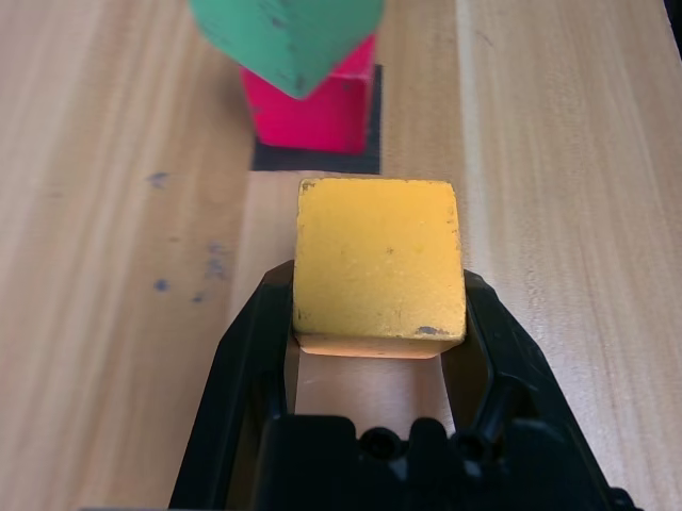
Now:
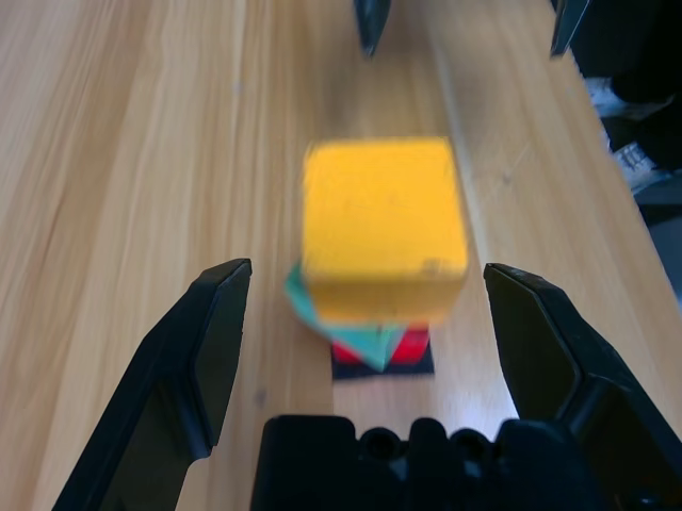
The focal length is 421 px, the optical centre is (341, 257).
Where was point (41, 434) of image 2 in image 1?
out of view
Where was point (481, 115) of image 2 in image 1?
out of view
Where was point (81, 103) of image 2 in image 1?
out of view
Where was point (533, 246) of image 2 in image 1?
[528, 49]
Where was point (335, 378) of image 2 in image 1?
[253, 167]
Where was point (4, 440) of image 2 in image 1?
out of view
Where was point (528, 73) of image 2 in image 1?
out of view
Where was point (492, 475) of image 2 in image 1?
on the gripper
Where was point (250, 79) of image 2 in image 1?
out of view
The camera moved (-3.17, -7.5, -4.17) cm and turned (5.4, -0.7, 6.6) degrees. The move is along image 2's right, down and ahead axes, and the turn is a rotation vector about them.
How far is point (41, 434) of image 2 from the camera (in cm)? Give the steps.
Match in image 1: out of view, so can't triangulate
Depth ≈ 20.4 cm
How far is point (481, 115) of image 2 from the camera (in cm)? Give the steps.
Match in image 1: out of view, so can't triangulate
Depth ≈ 27.1 cm
